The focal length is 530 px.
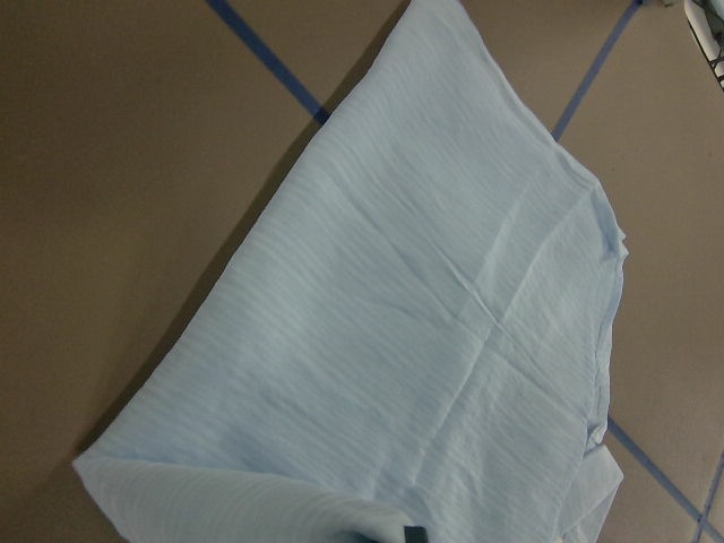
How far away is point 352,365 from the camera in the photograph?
339 mm

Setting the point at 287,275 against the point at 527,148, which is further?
the point at 527,148

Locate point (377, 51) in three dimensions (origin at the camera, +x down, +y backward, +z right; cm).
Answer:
(-15.2, -35.7, 1.0)

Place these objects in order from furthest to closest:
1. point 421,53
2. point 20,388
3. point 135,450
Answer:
point 421,53
point 135,450
point 20,388

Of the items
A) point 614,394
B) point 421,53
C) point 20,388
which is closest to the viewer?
point 20,388

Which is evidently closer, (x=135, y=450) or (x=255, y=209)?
(x=135, y=450)

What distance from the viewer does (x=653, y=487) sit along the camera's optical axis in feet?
1.62

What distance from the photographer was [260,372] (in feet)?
1.01

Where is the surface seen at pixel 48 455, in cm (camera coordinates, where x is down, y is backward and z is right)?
(8.7, -25.3, -15.2)

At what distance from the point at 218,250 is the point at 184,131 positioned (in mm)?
68

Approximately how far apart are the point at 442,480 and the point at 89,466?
226 millimetres

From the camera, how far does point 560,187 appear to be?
445mm

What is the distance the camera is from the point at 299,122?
32.3 centimetres

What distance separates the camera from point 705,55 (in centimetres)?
57.1

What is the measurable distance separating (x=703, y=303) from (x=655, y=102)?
8.41 inches

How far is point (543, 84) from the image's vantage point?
17.40 inches

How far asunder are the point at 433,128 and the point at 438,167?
2.8 cm

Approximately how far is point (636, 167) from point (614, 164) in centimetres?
3.3

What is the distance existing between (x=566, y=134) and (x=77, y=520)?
17.45 inches

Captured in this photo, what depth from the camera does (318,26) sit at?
0.33 m

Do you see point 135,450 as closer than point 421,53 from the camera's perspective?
Yes

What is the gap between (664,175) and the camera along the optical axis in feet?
1.73

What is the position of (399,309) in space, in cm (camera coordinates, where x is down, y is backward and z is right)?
(2.4, -35.8, 2.5)
